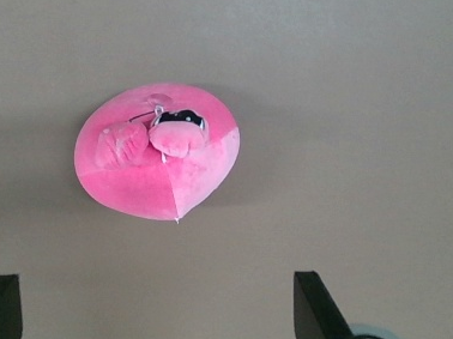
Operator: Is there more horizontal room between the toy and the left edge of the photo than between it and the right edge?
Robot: no
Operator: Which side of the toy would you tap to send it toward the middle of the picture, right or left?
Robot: left
